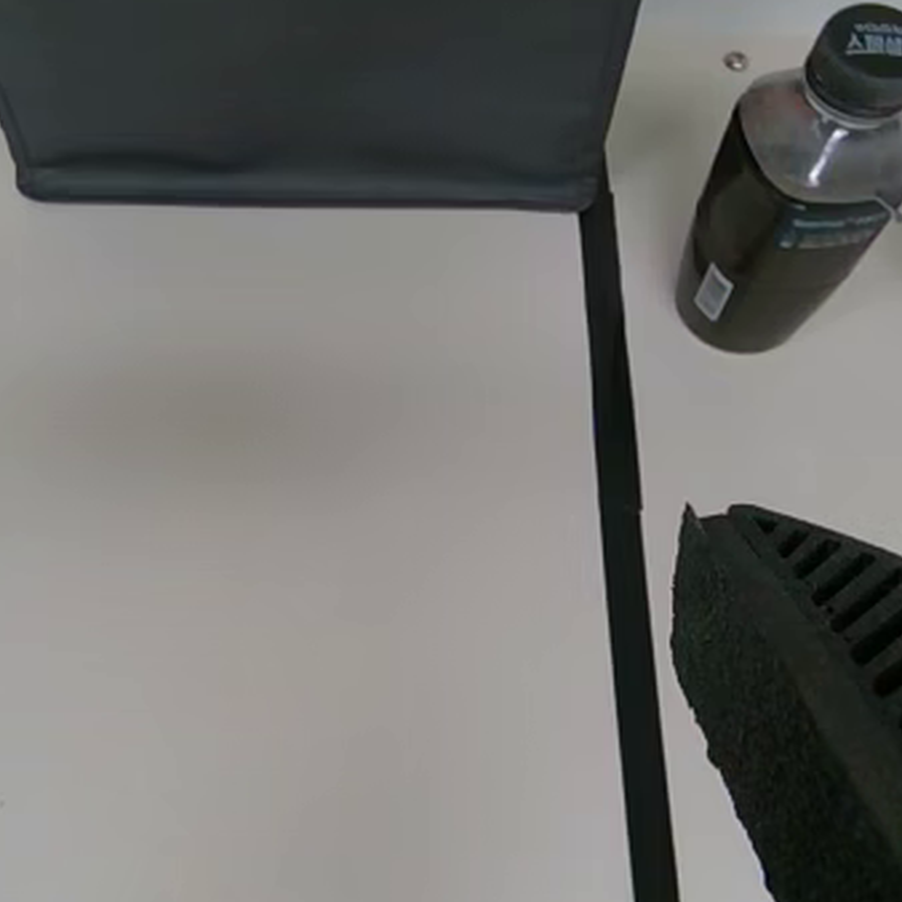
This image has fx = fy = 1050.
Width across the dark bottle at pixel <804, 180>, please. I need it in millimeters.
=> 74
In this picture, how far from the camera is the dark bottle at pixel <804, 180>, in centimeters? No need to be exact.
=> 40
